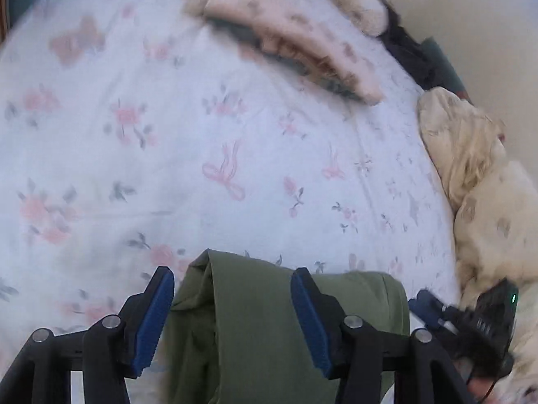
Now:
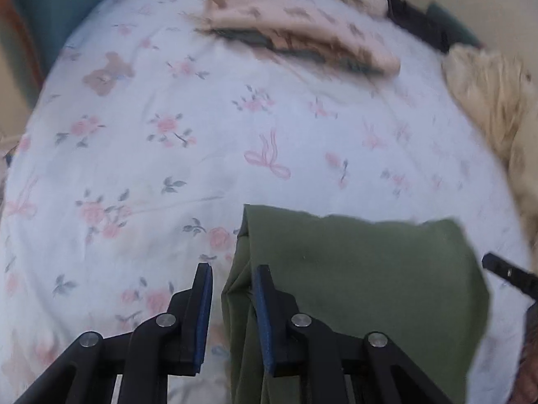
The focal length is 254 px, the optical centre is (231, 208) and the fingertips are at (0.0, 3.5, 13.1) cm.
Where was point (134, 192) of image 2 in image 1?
[81, 192]
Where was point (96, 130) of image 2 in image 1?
[52, 108]
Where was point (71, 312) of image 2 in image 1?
[12, 320]
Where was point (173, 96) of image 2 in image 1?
[141, 82]
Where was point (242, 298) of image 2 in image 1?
[183, 320]
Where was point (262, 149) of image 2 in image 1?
[222, 162]
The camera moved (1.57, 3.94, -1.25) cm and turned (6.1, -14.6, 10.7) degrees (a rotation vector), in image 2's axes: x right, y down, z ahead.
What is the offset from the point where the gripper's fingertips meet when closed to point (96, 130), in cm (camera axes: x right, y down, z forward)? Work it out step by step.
Match in image 1: (52, 108)
Lens distortion: large, but it mostly cancels out here
Without the rotation = (52, 108) rotated by (-6.1, 14.6, -10.7) degrees = (129, 173)
Shift in y = 173 - 130 = 43 px
Pixels from centre = 173 - 208 = -35 px
Depth = (focal length · move down - pixels from centre · move ahead) / shift = (254 · 3.94 - (-35) · (-1.25)) / 43 = (1000.76 - 43.75) / 43 = 957.01 / 43 = 22.3 cm
Right of the camera ≈ -13.6 cm
Down from the camera ≈ -7.8 cm
From the fingertips = (right, down, depth) - fingertips = (-13.6, -7.8, 22.3) - (0.0, 3.5, 13.1) = (-13.6, -11.3, 9.2) cm
Would the fingertips close on that exact spot? no
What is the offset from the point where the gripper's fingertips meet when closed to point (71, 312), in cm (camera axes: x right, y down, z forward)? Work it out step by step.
Match in image 1: (12, 320)
Lens distortion: too large to triangulate
Depth ≈ 15.4 cm
Right of the camera ≈ -12.2 cm
Down from the camera ≈ 7.9 cm
From the fingertips = (right, down, depth) - fingertips = (-12.2, 7.9, 15.4) - (0.0, 3.5, 13.1) = (-12.2, 4.4, 2.3) cm
Would the fingertips close on that exact spot? no
